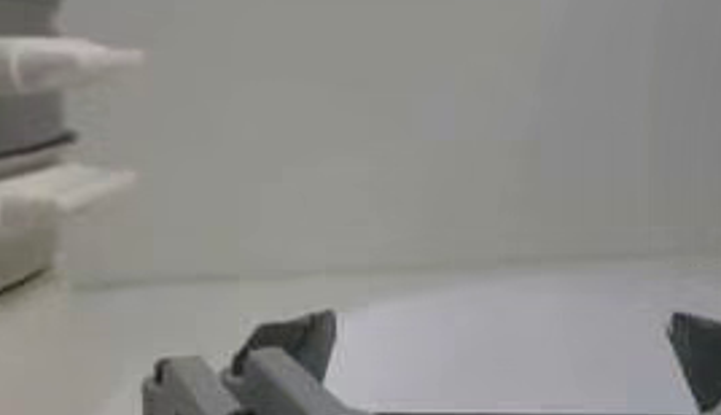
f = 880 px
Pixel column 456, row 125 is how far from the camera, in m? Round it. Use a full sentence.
The estimated depth of pixel column 456, row 125 from the camera is 0.72 meters.
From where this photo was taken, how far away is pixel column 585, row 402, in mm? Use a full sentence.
The camera sees pixel column 585, row 402 at a depth of 448 millimeters.
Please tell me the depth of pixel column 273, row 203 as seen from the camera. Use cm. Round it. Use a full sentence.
From the lens, pixel column 273, row 203 is about 74 centimeters away.
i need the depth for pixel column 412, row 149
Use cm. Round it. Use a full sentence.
Along the camera's viewing axis, pixel column 412, row 149 is 73 centimeters out.
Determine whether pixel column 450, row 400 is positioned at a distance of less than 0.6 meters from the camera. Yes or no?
yes
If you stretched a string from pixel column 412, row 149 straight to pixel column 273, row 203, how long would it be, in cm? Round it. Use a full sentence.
The vector from pixel column 412, row 149 to pixel column 273, row 203 has a length of 12 centimeters.
